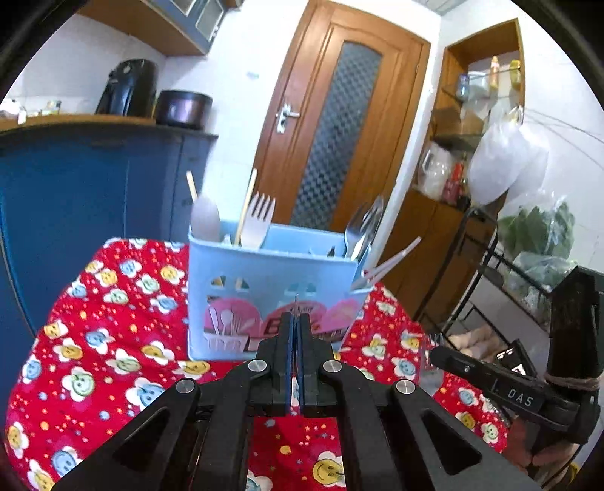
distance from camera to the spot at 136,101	22.9 in
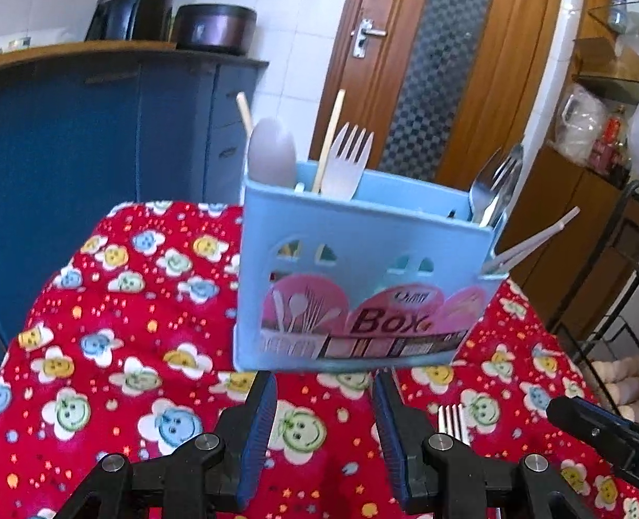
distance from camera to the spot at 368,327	7.9 in
